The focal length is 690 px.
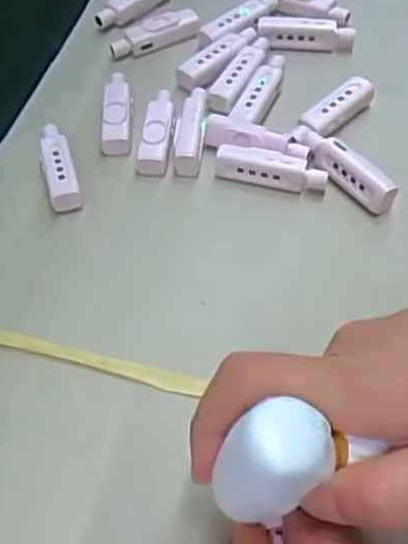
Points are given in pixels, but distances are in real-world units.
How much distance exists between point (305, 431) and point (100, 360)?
13.2 centimetres

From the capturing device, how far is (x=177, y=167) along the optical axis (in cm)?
36.6

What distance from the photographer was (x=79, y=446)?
0.273 meters

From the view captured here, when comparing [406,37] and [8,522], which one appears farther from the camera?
[406,37]

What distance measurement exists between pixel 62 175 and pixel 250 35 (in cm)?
14.8

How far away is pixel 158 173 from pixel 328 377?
188 mm

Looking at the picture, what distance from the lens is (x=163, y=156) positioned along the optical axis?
1.195 ft

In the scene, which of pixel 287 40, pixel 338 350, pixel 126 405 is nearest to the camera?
pixel 338 350

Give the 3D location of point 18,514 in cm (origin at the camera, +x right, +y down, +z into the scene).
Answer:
(-7.0, 9.2, 25.6)

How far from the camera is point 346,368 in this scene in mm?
213

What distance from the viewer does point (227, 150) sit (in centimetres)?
35.8

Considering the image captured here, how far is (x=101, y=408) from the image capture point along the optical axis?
0.284 metres

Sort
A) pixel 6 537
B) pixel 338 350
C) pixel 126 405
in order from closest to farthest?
pixel 338 350 < pixel 6 537 < pixel 126 405

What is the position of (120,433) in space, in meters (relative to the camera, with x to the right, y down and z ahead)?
(-0.034, 0.066, 0.277)

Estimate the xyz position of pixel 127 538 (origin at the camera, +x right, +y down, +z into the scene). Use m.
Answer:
(-0.029, 0.101, 0.255)

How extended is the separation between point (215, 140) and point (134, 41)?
10.0 centimetres

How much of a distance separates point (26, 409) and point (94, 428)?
3.0 centimetres

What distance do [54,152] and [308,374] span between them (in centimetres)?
21.0

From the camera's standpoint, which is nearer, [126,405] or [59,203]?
[126,405]

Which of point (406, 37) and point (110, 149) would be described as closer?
point (110, 149)

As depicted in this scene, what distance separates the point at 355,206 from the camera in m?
0.350

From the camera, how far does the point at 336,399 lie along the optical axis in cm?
21.0

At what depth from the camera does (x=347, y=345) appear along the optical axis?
8.74 inches
